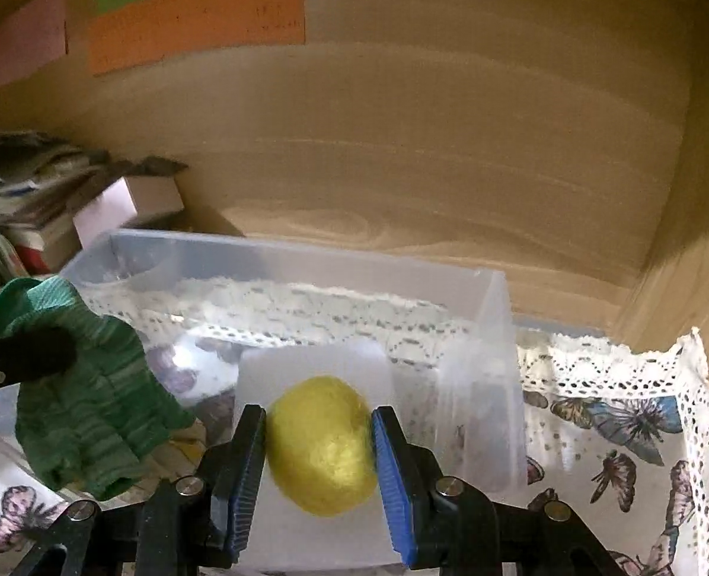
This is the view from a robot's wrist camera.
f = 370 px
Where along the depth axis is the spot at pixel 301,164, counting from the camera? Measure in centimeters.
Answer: 27.8 cm.
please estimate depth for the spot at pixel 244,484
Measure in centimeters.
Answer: 7.8 cm.
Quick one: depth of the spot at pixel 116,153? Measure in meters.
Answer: 0.281 m.
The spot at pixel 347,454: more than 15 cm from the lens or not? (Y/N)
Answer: N.
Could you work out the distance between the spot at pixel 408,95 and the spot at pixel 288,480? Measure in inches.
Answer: 9.7 in.
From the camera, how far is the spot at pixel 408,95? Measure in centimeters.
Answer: 23.6 cm.
